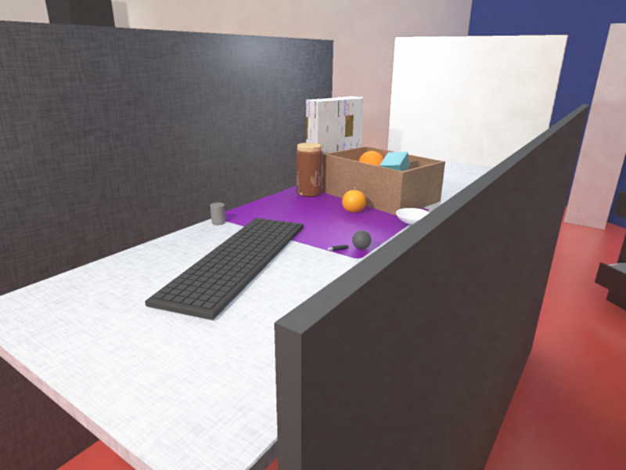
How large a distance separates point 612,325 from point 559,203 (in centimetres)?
102.0

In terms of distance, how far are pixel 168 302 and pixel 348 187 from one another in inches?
27.83

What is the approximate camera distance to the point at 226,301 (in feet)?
2.444

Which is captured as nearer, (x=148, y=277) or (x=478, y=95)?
(x=148, y=277)

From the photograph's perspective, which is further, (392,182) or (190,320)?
(392,182)

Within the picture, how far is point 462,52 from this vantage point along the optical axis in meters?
1.660

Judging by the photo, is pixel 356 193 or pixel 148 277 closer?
pixel 148 277

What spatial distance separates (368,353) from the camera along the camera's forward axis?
0.340 m

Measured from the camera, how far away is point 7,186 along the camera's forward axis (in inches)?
40.87

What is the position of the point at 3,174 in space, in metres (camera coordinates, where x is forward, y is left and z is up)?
(1.026, 0.721, 0.141)

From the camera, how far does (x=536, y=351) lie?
6.117 feet

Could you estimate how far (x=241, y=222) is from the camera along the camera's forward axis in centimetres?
112.6

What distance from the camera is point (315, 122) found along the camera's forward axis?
137.1 cm

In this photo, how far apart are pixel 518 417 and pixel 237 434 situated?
1357 millimetres

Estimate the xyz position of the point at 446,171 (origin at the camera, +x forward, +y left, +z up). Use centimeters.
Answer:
(165.9, -50.2, 24.0)

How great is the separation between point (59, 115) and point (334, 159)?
2.397 ft

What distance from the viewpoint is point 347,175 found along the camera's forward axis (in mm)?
1289
